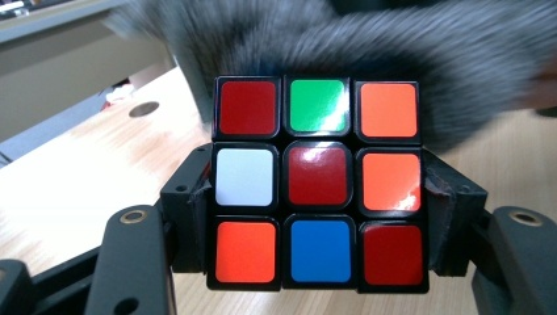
To get the blurred cloth at 368,45 out of the picture by the shortest sideways route, do I slide it left or right?
A. left
B. right
B
Which way should the camera turn, right or left, for the blurred cloth at 368,45 to still be visible after whatever is at the centre of the current view has left the frame?
A. left
B. right
B
